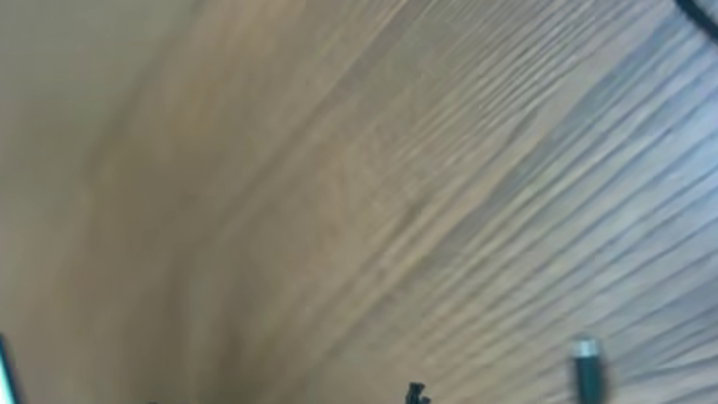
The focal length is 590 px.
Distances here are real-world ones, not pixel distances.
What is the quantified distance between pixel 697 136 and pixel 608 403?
0.113 metres

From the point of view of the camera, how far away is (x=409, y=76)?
1.081 ft

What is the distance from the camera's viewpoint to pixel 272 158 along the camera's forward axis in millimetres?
402

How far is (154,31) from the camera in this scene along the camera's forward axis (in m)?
0.481

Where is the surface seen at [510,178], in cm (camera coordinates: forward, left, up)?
(28.7, -7.1, 1.1)

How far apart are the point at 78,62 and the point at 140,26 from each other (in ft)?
0.204

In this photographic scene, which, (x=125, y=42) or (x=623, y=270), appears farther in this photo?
(x=125, y=42)

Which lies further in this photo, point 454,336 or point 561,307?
point 454,336

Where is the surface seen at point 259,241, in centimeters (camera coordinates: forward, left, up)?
(40.6, 7.0, -2.8)

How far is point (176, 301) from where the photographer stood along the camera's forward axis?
47.5 cm

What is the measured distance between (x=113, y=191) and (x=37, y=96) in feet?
0.374

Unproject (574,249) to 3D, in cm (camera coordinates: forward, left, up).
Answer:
(26.6, -9.3, -2.1)

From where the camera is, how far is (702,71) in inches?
9.39

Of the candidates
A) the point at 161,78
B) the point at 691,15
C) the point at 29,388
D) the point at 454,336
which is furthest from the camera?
the point at 29,388

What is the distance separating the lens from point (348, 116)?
35.8 cm

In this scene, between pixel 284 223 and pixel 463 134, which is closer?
pixel 463 134

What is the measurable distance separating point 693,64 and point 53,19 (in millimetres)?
418

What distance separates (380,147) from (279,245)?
103 mm

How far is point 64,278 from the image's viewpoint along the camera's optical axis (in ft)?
2.061

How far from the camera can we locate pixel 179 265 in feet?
1.551

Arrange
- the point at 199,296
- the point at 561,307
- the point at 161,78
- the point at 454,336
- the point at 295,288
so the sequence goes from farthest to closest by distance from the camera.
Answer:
the point at 161,78
the point at 199,296
the point at 295,288
the point at 454,336
the point at 561,307

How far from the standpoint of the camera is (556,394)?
266mm

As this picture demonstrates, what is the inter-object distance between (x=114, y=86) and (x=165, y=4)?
0.097m
